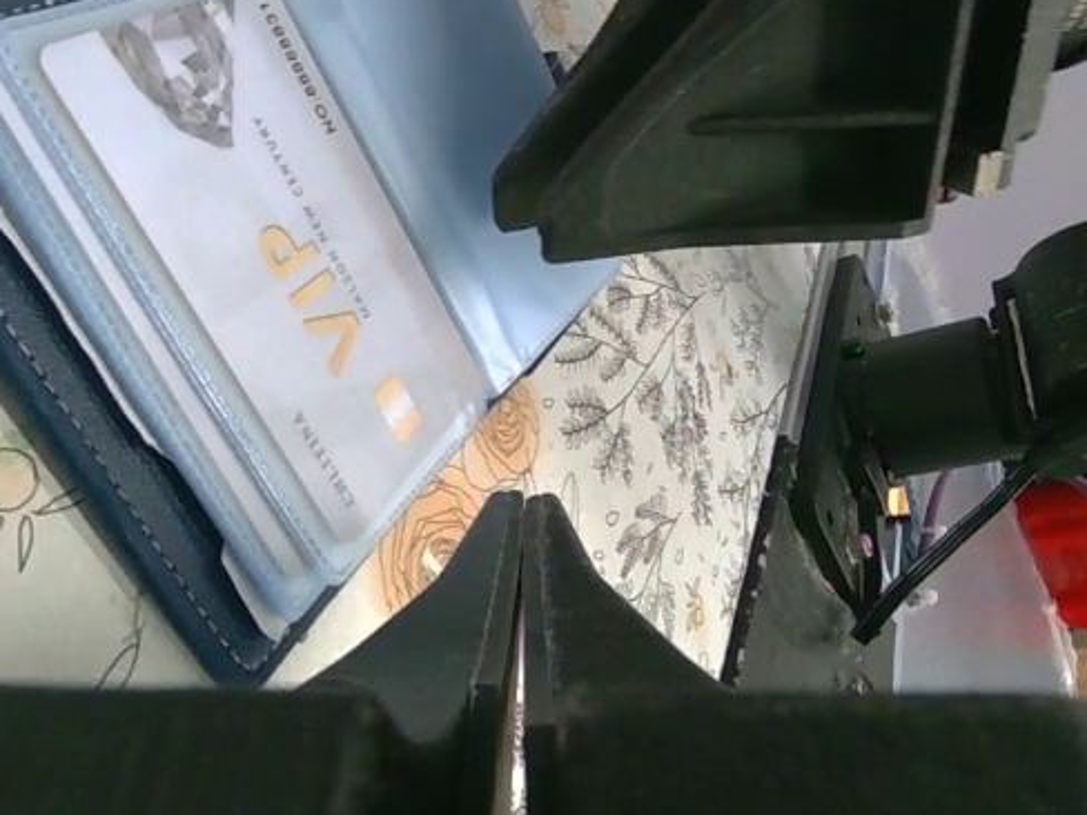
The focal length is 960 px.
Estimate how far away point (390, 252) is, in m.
0.18
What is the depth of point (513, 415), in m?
0.22
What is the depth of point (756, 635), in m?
0.30
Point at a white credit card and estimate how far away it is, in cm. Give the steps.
Location: (190, 87)
Endpoints: (147, 14), (405, 487)
Apparent size = √((405 - 147)² + (487 - 14)²) = 539 px
Actual size ≈ 8.6 cm
Depth = focal length · actual size / apparent size = 960 · 8.6 / 539 = 15.3 cm
